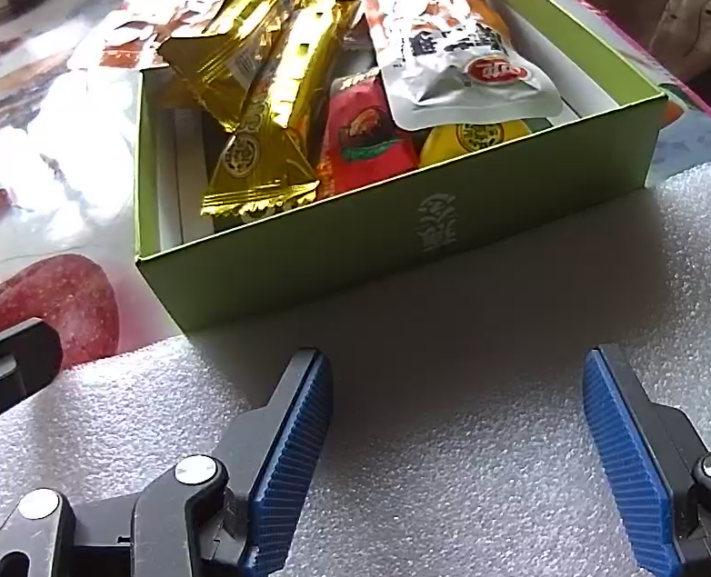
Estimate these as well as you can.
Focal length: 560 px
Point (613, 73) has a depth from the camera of 15 cm.
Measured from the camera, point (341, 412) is 13 cm away.
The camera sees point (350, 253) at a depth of 14 cm.
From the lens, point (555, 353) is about 13 cm away.
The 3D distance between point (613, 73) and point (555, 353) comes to 9 cm.
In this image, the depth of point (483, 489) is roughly 11 cm.
